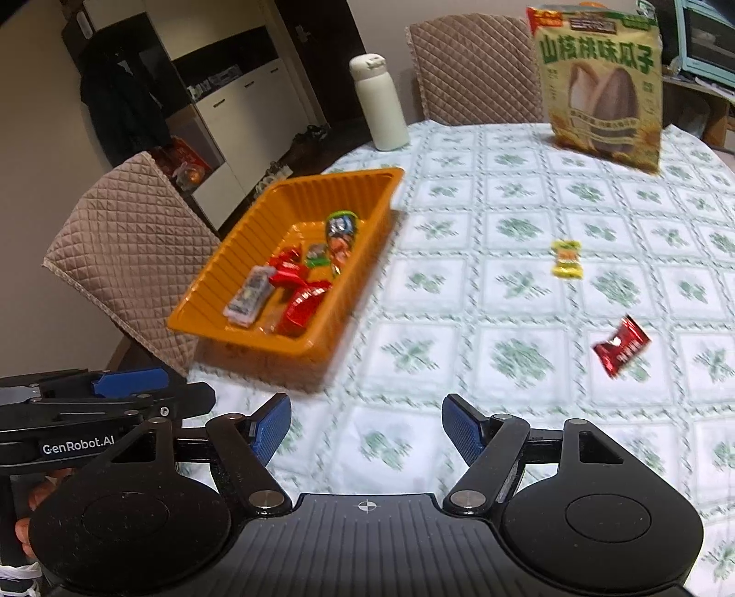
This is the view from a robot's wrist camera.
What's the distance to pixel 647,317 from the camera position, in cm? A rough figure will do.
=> 24 cm.
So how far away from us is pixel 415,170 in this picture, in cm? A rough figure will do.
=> 50 cm.
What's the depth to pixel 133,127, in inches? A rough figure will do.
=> 57 in.
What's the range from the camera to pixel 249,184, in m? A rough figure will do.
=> 2.26 m.
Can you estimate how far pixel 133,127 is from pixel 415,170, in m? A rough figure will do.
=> 1.97 m.
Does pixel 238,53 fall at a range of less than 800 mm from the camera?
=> No.
